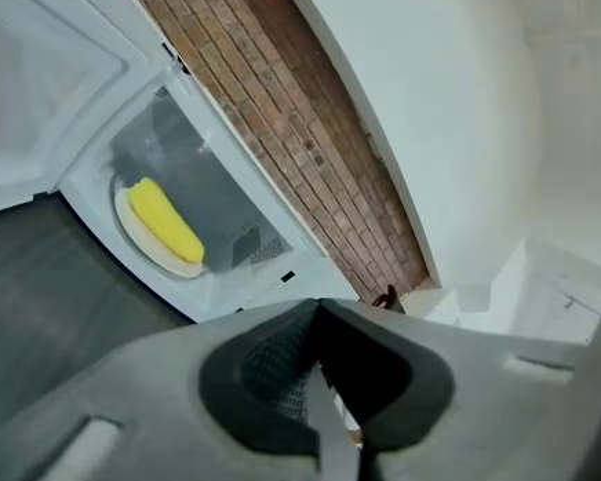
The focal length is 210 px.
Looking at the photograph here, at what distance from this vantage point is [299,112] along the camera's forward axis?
62.5 cm

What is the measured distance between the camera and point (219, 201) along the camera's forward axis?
0.484 metres

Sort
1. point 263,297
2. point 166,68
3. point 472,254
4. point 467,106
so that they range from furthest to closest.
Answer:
point 472,254 > point 467,106 > point 263,297 > point 166,68

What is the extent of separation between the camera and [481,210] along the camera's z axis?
965 mm

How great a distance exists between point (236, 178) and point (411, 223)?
3.050 feet

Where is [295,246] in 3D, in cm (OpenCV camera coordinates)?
(-0.7, 0.8, 30.3)

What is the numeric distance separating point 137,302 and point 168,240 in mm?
100

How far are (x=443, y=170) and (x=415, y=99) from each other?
0.344 m

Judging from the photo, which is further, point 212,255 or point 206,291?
point 212,255

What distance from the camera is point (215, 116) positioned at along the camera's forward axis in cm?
20.3

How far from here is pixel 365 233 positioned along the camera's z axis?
0.933m

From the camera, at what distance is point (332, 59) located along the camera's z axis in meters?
0.525

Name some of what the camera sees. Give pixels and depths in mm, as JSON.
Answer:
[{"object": "corn", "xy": [164, 219], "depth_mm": 286}]

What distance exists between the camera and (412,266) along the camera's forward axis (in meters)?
1.146

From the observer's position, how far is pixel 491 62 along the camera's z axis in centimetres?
55.2

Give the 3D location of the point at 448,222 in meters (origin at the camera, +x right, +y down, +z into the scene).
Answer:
(0.750, -0.068, 0.904)

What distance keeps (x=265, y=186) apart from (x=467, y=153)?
3.392ft

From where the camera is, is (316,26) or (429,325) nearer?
(429,325)
